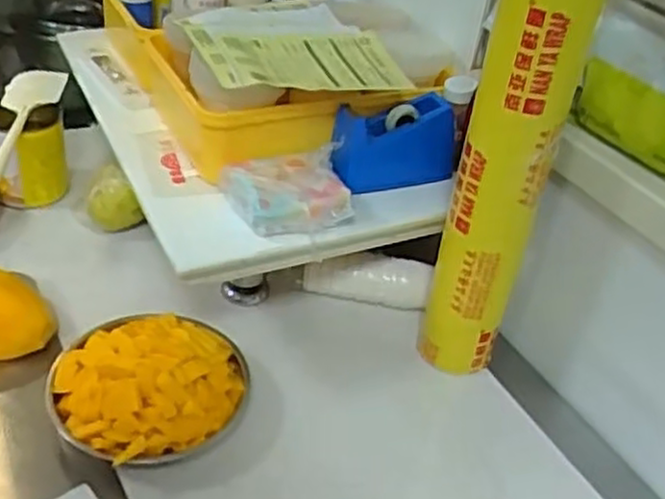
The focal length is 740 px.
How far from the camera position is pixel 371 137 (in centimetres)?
79.6

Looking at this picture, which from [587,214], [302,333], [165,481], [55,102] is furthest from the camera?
[55,102]

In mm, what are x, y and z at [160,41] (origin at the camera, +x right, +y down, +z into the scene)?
(-201, -244, 862)

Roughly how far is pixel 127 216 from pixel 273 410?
32.9 cm

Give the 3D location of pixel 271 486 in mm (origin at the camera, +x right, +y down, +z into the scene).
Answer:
(-56, 218, 685)

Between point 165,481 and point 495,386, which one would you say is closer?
point 165,481

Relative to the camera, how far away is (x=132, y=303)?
33.64 inches

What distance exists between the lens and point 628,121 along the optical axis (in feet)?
2.287

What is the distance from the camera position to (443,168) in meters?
0.833

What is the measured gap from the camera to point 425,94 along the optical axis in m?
0.806

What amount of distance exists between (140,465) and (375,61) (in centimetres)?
49.4

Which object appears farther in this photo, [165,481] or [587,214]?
[587,214]

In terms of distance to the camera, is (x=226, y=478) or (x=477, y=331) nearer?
(x=226, y=478)

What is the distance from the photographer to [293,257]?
2.423 ft

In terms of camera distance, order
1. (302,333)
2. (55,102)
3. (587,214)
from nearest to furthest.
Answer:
(587,214), (302,333), (55,102)

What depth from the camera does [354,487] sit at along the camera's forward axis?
0.695 metres

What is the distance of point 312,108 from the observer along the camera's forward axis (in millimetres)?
777

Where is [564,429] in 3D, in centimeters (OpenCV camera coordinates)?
(26.8, 20.7, 85.6)

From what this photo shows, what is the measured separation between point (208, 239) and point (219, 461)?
211 millimetres

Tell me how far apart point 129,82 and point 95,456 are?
1.658 feet

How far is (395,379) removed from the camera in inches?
32.24

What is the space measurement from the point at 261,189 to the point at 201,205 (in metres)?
0.073

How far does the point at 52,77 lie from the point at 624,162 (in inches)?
30.04
